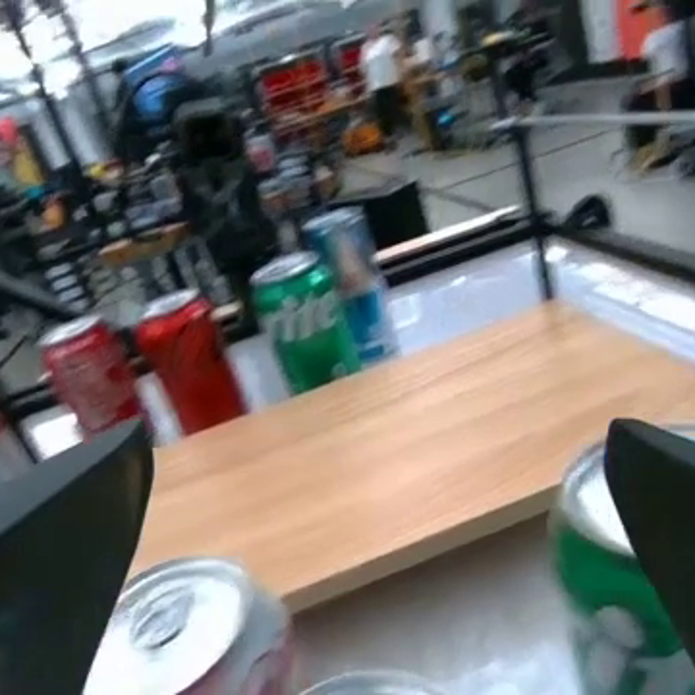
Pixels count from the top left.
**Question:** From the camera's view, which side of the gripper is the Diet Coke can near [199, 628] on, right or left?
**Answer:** left

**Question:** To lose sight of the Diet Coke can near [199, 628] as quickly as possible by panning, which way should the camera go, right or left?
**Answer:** right

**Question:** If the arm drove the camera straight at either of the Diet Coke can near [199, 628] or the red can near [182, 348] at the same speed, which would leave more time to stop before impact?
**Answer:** the red can

